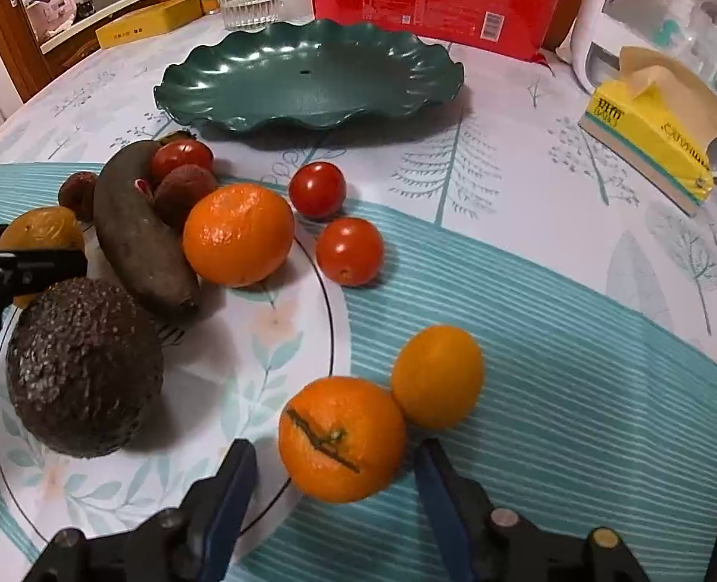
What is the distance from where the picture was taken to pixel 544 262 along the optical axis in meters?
0.17

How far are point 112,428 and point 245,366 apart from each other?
0.190 ft

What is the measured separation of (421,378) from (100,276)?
164 millimetres

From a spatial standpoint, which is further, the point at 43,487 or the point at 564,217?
the point at 564,217

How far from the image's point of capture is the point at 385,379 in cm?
13.4

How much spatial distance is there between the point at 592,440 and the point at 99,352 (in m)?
0.19

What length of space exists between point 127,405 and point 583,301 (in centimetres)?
20.1

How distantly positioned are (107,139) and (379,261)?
0.26 metres

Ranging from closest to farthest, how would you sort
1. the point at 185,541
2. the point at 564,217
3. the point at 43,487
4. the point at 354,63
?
the point at 185,541, the point at 43,487, the point at 564,217, the point at 354,63

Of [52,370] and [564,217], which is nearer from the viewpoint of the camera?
[52,370]

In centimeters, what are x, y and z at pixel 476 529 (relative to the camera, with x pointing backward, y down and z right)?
(-6.3, 5.0, 2.7)

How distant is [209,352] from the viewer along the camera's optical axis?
0.14 metres

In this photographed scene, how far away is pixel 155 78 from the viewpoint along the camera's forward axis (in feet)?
0.97

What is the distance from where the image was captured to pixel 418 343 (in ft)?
0.38

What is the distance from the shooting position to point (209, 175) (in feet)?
0.53

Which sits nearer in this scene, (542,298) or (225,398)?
(225,398)

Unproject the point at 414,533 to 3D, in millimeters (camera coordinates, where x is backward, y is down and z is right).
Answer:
(-104, 82, 21)

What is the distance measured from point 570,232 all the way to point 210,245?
18.9 cm

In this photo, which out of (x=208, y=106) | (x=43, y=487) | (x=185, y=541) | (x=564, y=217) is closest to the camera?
(x=185, y=541)

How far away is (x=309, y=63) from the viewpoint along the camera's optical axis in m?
0.28

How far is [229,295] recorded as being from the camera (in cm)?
15.1

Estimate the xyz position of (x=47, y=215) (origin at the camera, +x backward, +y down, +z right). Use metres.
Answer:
(-0.122, -0.044, -0.143)

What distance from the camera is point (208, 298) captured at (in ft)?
0.49
